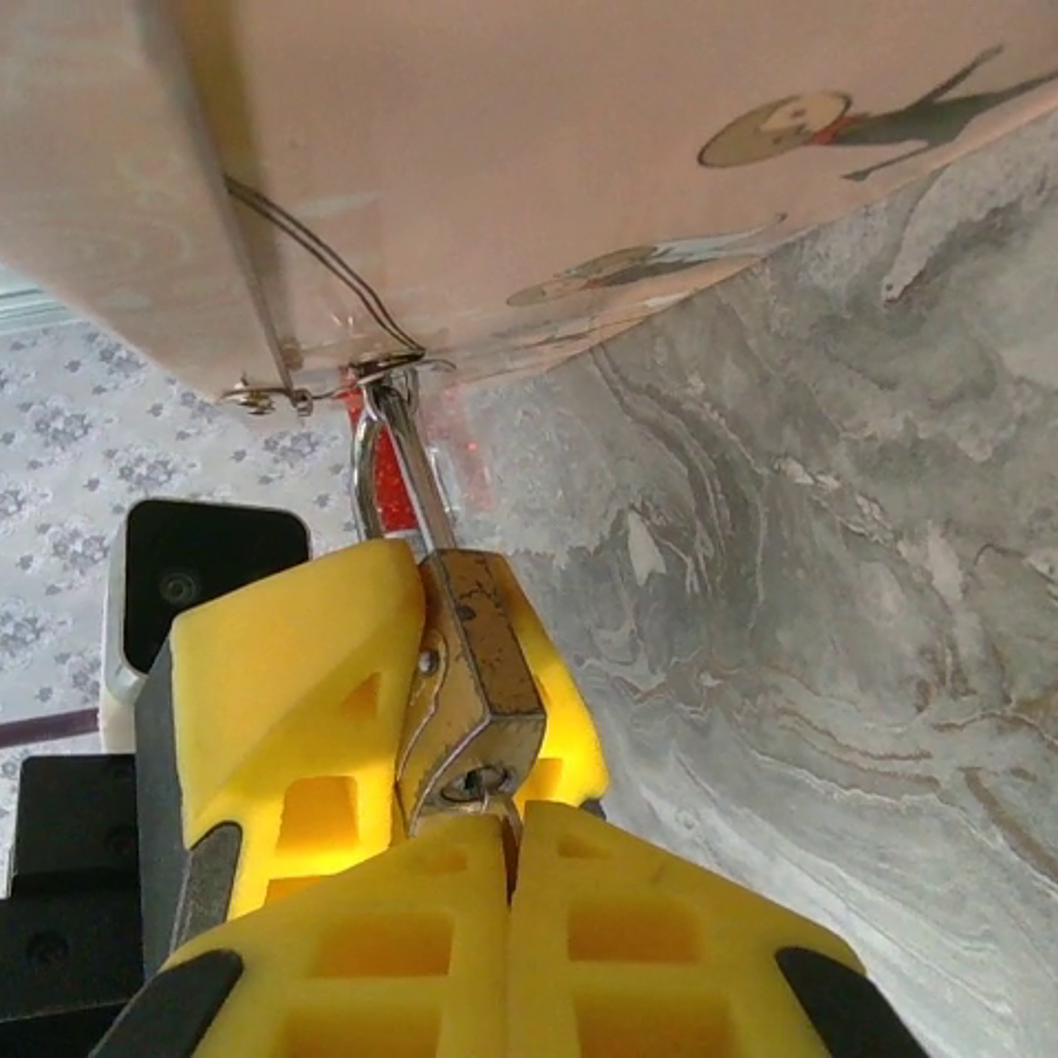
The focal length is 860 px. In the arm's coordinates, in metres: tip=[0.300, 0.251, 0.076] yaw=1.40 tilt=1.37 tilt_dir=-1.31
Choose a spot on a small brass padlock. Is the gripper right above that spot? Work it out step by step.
Small brass padlock: at (492, 673)
Where the gripper would land: (991, 734)
Gap right in the picture ≈ -0.019 m
Gap up in the picture ≈ 0.007 m
Picture right, in the arm's axes = (cos(yaw), sin(yaw)) = (cos(1.40), sin(1.40)) = (0.170, 0.985)
Picture up, in the arm's axes = (-sin(yaw), cos(yaw)) = (-0.985, 0.170)
Move = gap right * picture right + gap up * picture up = -0.019 * (0.170, 0.985) + 0.007 * (-0.985, 0.170) = (-0.010, -0.018) m
Goal = tip + move = (0.300, 0.251) + (-0.010, -0.018) = (0.290, 0.233) m
Length of the move = sqrt((-0.010)^2 + (-0.018)^2) = 0.021 m
Lined up (within 0.02 m)? 0.021 >= 0.02, so no
